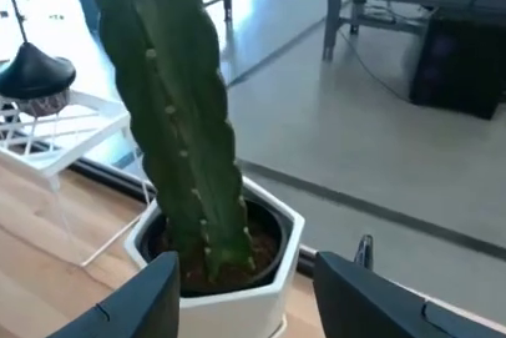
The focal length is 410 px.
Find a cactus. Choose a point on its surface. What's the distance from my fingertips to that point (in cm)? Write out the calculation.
Where the fingertips would meet: pixel (256, 273), depth: about 10.9 cm
Cactus: pixel (160, 40), depth: about 21.1 cm
Forward = object depth - fingertip depth = 21.1 - 10.9 = 10.2 cm
Right of the fingertips: about -4.0 cm
Down from the fingertips: about -10.4 cm
Distance = sqrt(forward^2 + right^2 + down^2) = sqrt(10.2^2 + (-4.0)^2 + (-10.4)^2) = 15.1 cm
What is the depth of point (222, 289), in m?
0.30
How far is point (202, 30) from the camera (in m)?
0.22
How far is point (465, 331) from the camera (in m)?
0.07
